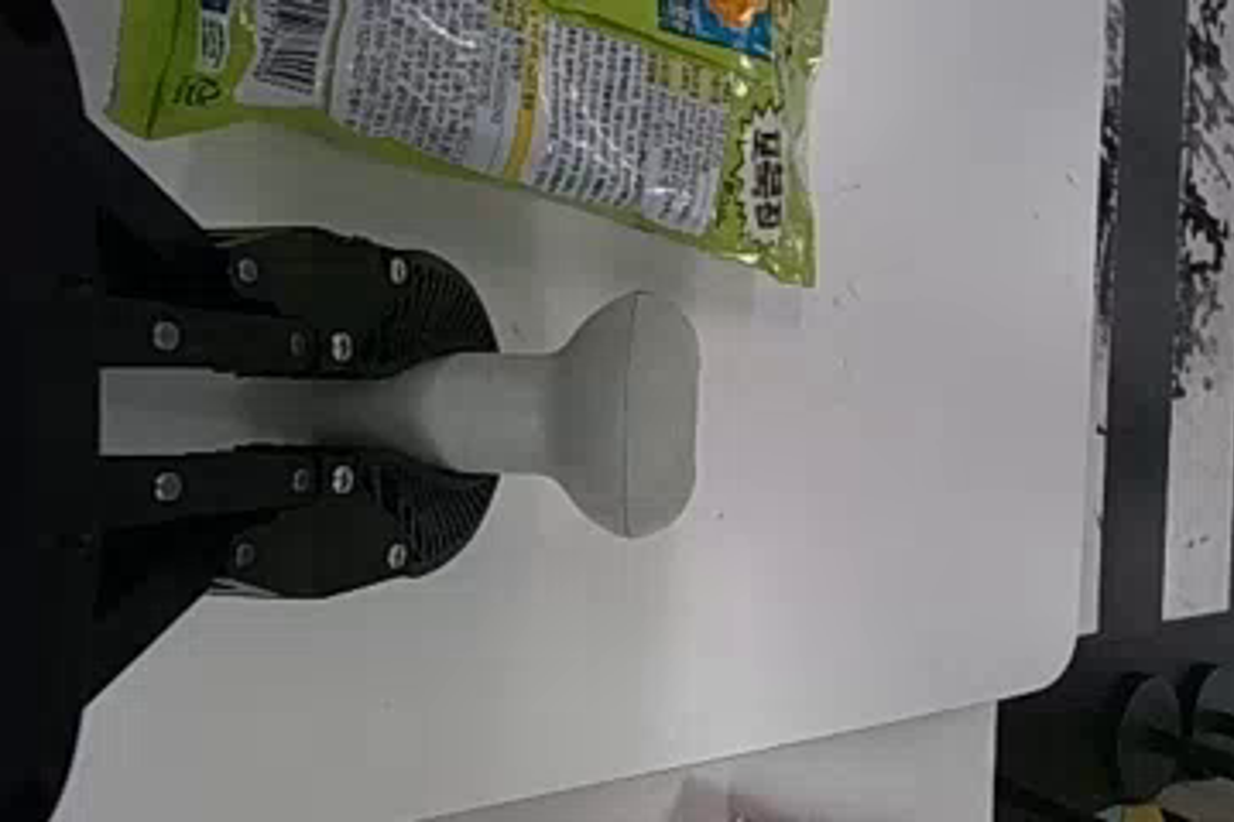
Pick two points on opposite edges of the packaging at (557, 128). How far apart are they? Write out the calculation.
Actual size ≈ 22.6 cm
Endpoints: (111, 107), (802, 141)
Apparent size = √((802 - 111)² + (141 - 107)²) = 692 px
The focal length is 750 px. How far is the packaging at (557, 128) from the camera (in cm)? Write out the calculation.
Distance from the camera = focal length · actual size / apparent size = 750 · 22.6 / 692 = 24.5 cm
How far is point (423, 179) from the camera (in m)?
0.26
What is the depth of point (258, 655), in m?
0.23
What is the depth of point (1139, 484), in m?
1.95
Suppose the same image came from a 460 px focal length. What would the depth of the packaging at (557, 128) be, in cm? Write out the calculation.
Distance from the camera = focal length · actual size / apparent size = 460 · 22.6 / 692 = 15.0 cm
